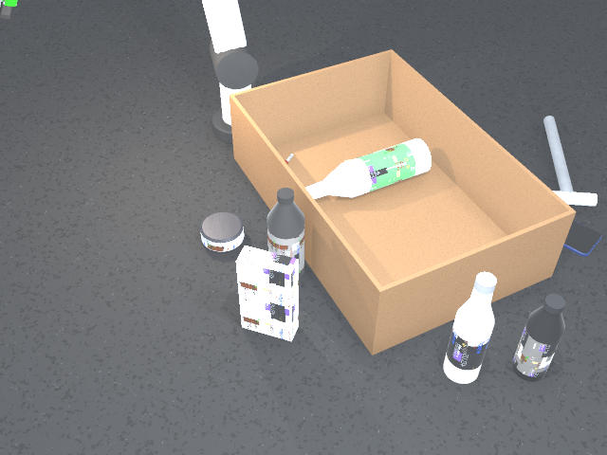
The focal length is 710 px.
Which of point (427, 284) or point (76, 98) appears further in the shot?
point (76, 98)

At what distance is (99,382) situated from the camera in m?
1.186

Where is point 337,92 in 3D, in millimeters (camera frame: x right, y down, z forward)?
(76, -306, 1611)

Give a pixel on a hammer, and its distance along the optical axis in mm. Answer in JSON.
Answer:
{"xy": [563, 171], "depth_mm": 1540}

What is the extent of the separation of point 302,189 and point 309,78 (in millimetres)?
372

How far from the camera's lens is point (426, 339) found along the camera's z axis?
49.29 inches

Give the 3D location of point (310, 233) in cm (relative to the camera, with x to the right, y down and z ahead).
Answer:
(1.3, 1.1, 130.9)

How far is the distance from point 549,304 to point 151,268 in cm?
72.6

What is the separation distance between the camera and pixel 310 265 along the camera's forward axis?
1.368 metres

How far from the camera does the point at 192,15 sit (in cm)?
206.4

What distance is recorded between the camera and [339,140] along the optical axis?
164.7 cm

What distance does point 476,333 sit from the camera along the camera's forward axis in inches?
42.94

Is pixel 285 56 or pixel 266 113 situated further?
pixel 285 56

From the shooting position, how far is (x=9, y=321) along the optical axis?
1.275m

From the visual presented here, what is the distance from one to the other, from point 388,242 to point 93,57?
1.001 metres

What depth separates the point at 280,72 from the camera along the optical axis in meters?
1.854

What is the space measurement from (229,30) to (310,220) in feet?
1.504

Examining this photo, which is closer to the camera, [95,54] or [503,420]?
[503,420]
